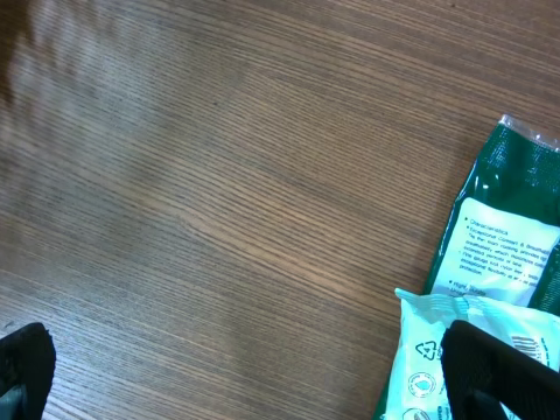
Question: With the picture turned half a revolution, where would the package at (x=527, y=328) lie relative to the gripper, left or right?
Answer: left

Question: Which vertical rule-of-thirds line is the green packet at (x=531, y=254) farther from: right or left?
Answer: left

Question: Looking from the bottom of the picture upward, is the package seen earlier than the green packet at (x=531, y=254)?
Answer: yes

